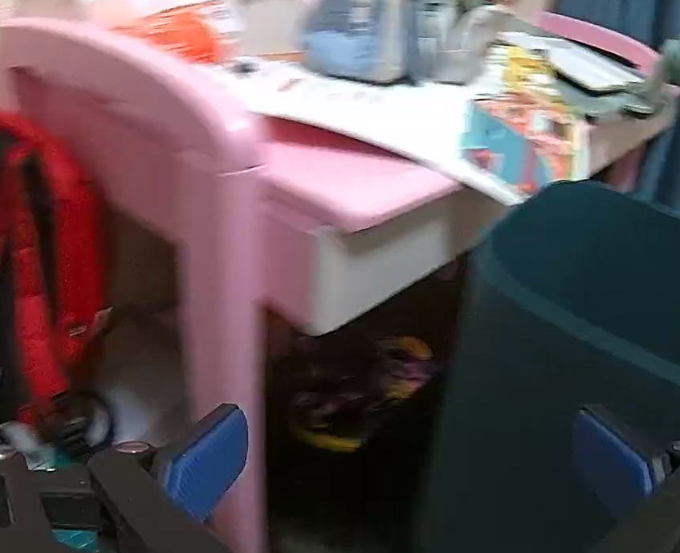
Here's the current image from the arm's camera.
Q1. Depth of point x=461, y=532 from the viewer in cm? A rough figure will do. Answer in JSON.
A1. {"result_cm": 38}

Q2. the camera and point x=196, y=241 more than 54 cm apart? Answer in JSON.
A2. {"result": false}

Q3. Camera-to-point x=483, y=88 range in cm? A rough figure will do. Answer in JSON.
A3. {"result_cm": 56}

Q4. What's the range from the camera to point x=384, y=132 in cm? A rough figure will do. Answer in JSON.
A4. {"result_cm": 42}

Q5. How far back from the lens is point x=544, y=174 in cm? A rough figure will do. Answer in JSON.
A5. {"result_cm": 45}

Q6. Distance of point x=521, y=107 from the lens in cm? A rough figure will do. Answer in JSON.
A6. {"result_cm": 50}

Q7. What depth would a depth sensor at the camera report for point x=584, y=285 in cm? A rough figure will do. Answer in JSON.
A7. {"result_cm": 46}

